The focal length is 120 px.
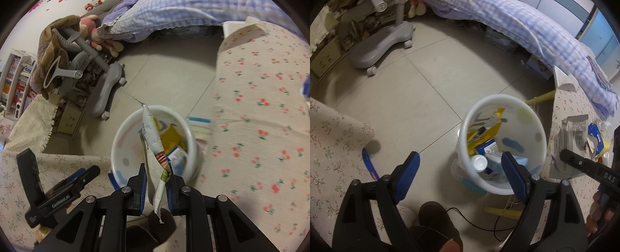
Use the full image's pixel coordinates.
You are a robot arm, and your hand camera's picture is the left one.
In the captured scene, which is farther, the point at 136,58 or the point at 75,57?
the point at 136,58

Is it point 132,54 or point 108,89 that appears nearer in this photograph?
point 108,89

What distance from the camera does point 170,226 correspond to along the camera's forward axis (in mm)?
374

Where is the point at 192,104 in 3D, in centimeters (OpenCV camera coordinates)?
(16.7, -14.7, 52.3)

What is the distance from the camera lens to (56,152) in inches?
42.26

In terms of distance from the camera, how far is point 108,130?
0.87 metres

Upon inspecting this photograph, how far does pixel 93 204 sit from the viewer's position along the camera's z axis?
2.38 inches

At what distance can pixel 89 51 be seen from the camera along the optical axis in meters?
0.74

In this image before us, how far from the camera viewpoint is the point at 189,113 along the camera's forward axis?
519mm

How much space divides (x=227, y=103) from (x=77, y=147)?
154.6 cm

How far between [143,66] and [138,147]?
2.570 ft

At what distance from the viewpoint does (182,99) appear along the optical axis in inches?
22.00

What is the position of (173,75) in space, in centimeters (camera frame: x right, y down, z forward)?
(10.0, -35.6, 63.0)

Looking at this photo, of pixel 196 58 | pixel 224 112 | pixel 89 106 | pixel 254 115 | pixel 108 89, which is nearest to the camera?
pixel 254 115

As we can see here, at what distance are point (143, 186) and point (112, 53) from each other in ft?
4.99

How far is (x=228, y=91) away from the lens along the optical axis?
147 millimetres

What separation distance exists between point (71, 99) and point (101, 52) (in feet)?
2.37
